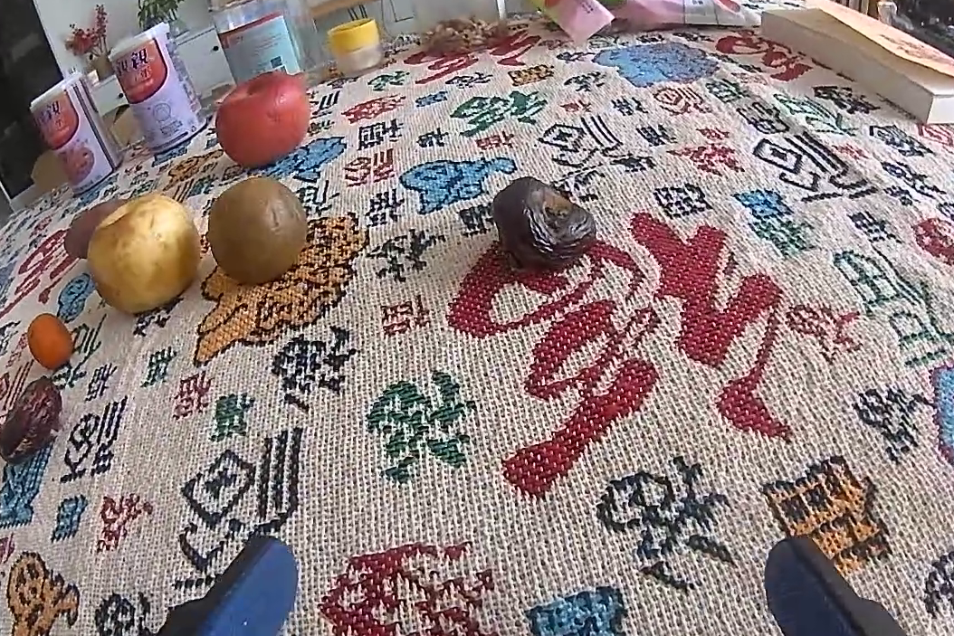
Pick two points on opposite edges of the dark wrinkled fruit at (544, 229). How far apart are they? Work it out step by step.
Physical size ≈ 3.8 cm
Opposite edges: (503, 188), (574, 259)
Size in the image = sqrt((574 - 503)^2 + (259 - 188)^2) = 100 px
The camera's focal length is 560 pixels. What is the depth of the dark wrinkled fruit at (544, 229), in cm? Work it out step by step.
Depth = focal length * physical size / size in the image = 560 * 3.8 / 100 = 21.3 cm
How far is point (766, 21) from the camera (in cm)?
37.9
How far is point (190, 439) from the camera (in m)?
0.180
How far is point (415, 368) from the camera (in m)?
0.188
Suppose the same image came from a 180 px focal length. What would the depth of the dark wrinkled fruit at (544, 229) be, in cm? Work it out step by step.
Depth = focal length * physical size / size in the image = 180 * 3.8 / 100 = 6.8 cm
